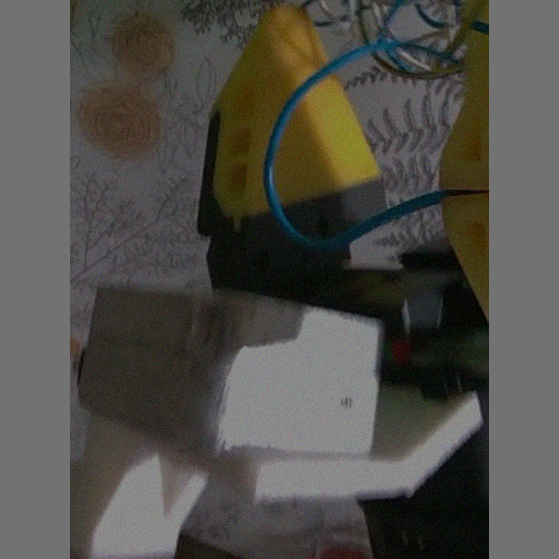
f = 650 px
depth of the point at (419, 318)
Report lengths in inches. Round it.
6in
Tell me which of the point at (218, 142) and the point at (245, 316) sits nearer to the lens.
The point at (245, 316)
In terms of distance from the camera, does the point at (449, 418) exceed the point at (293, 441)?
Yes
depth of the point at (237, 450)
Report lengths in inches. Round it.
4in
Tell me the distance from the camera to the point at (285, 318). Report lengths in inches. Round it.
4in
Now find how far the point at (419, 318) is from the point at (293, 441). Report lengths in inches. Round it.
2in
